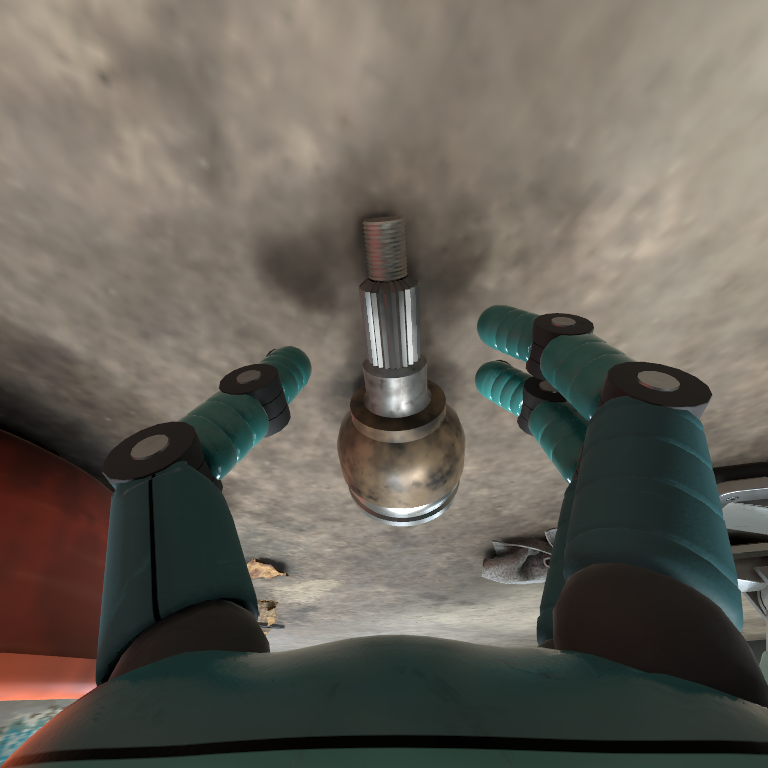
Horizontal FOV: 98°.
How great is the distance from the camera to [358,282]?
0.149 meters

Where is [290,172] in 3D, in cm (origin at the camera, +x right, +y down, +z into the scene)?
(-3.3, -7.5, 11.7)

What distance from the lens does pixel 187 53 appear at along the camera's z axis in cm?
9.5

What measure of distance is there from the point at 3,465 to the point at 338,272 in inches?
9.22

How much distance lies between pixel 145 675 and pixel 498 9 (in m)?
0.154

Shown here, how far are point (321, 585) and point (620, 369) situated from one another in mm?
642

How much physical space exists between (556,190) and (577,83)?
30 millimetres

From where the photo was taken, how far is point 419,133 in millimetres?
109

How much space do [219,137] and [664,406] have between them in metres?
0.146

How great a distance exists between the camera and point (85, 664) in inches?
6.36

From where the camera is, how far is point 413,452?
0.149m

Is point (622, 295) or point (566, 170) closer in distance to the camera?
point (566, 170)

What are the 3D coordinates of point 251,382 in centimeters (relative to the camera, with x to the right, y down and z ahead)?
(-4.1, 0.0, 10.3)

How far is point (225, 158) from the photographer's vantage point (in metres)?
0.114

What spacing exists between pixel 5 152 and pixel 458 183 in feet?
0.511

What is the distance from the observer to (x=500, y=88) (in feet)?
0.331

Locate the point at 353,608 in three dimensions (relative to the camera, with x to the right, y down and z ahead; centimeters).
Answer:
(-6.9, 51.0, 74.8)

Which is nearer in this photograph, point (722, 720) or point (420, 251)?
point (722, 720)

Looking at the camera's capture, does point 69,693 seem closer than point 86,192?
No

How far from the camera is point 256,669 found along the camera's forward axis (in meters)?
0.035

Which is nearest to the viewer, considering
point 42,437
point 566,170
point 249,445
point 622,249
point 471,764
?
point 471,764

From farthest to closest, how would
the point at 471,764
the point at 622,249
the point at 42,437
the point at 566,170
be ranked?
1. the point at 42,437
2. the point at 622,249
3. the point at 566,170
4. the point at 471,764

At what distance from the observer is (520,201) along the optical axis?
0.408ft
